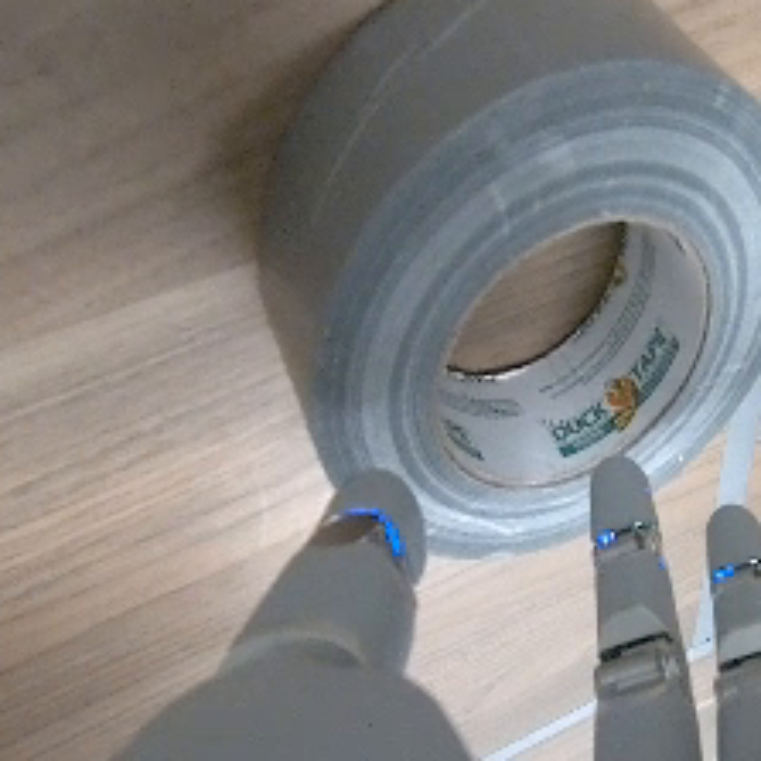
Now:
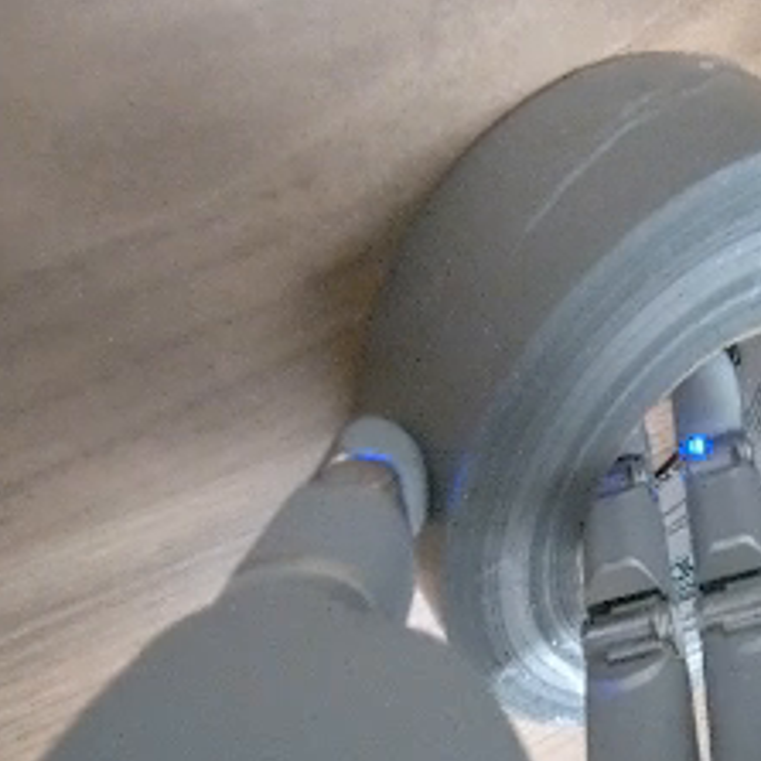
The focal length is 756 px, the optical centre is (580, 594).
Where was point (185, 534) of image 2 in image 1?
[14, 386]
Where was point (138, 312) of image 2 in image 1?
out of view
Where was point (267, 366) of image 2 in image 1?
[54, 240]
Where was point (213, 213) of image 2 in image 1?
out of view
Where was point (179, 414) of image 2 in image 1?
out of view
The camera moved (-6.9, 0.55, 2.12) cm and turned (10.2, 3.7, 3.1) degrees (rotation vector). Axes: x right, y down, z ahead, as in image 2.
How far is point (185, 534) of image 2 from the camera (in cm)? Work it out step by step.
In image 1: (14, 386)
Lens distortion: small, but non-square pixels can throw off triangulation
Depth ~ 16.0 cm
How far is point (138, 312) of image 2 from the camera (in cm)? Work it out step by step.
In image 1: out of view, so can't triangulate
Depth ~ 13.0 cm
